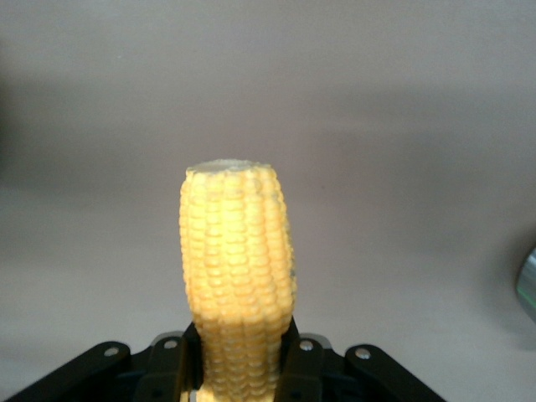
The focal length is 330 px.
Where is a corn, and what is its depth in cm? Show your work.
Position in the image: (233, 222)
Edge pixels: (186, 286), (294, 275)
Apparent size = sqrt((294 - 186)^2 + (286 - 275)^2) = 109 px
Physical size ≈ 4.2 cm
Distance from the camera = focal length * physical size / apparent size = 330 * 4.2 / 109 = 12.7 cm
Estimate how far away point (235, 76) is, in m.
0.363
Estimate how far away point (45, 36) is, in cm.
34.9
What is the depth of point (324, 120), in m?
0.381
